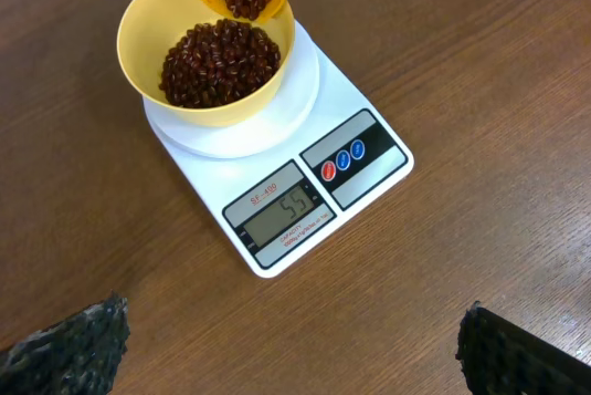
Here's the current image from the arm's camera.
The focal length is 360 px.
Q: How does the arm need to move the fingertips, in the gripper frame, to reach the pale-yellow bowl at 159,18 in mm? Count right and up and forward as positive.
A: -103, +75, +224
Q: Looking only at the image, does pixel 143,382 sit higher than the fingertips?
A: no
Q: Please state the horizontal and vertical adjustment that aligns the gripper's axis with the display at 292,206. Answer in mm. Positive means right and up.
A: -5, -54
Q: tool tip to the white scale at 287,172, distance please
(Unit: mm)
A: 188
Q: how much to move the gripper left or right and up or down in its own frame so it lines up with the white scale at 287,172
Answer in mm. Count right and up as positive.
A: -8, -32
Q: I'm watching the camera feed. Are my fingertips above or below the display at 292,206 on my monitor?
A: below
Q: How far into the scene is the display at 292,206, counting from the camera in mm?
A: 271
